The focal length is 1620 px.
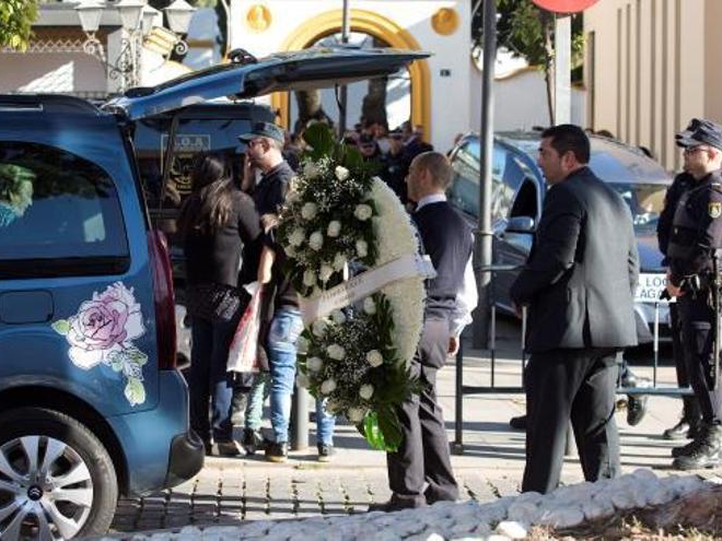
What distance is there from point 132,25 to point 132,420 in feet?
52.7

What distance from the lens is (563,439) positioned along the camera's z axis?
7222mm

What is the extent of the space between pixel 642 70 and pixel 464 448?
2229cm

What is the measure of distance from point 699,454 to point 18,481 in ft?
13.1

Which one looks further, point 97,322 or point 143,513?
point 143,513

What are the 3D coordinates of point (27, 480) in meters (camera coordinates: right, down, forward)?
(-1.43, 0.90, 6.94)

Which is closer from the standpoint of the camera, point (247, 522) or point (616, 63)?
point (247, 522)

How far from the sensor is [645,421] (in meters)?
10.7

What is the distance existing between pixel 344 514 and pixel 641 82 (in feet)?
79.8

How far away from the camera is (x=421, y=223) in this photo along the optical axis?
25.5 feet

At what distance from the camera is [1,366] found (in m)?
6.81

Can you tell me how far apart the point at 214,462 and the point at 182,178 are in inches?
202

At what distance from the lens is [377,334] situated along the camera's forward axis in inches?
266

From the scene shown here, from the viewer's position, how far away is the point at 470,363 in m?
13.2

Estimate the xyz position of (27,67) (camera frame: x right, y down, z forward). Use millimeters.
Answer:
(-5535, -3381, 26944)

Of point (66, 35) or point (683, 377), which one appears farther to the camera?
point (66, 35)

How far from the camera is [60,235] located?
6944mm

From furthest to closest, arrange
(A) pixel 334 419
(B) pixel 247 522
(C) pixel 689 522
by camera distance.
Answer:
(A) pixel 334 419, (B) pixel 247 522, (C) pixel 689 522

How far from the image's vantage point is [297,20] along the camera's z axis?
38.6 m

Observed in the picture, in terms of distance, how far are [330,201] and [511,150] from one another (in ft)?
30.8

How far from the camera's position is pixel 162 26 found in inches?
1177

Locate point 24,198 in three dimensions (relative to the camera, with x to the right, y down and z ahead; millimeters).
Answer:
(-1442, -309, 6950)

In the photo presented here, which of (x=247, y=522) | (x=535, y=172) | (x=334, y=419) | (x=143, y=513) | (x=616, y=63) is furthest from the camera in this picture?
(x=616, y=63)
